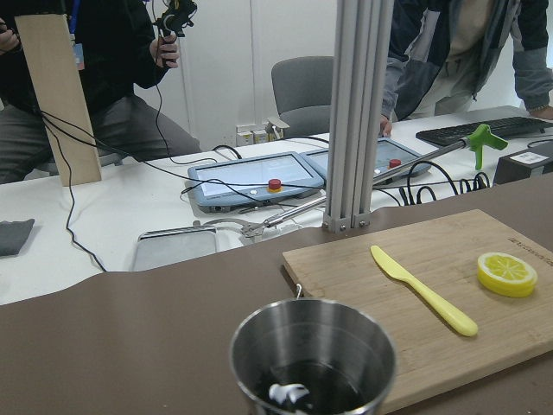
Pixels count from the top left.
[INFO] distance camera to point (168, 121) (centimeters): 134.7
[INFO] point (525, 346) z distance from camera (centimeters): 38.6
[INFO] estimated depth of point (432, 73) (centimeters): 158.2
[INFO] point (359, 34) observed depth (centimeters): 47.4
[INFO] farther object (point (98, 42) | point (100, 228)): point (98, 42)
